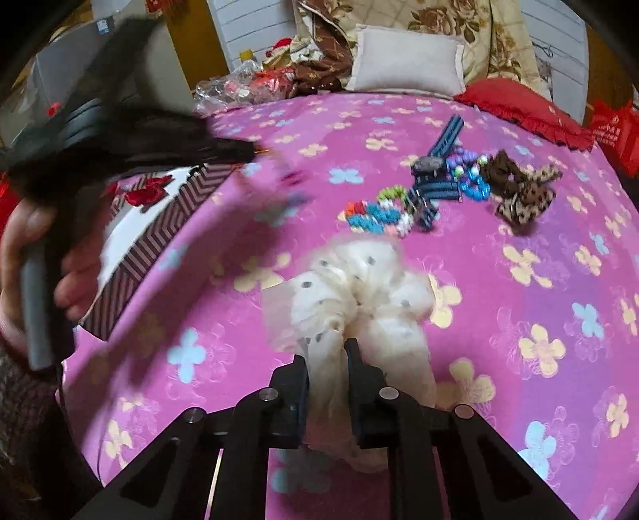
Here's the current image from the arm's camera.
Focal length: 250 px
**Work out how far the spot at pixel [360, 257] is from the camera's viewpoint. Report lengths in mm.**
145 millimeters

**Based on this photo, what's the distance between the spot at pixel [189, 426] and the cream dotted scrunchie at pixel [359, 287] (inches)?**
4.4 inches

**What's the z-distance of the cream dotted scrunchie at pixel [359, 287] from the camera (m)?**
0.141 meters

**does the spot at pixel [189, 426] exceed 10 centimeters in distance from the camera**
No

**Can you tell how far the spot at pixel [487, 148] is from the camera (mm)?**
268 millimeters

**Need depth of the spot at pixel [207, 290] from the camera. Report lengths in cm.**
19.5 centimeters

